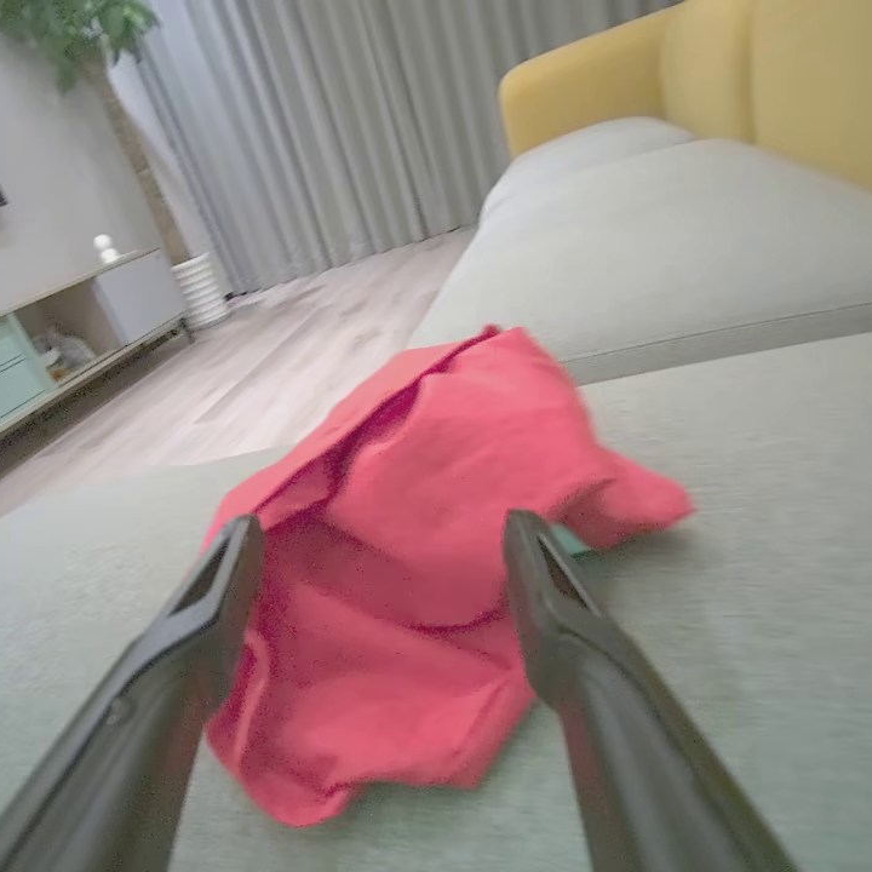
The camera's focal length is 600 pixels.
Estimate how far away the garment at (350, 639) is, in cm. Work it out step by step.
Real span ≈ 15.9 cm
Edges: (225, 765), (583, 408)
Span in pixels = √((583 - 225)² + (765 - 408)²) = 506 px
Depth = focal length · real span / span in pixels = 600 · 15.9 / 506 = 18.9 cm
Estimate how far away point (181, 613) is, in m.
0.086
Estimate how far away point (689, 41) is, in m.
1.603
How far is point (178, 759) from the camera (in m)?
0.071
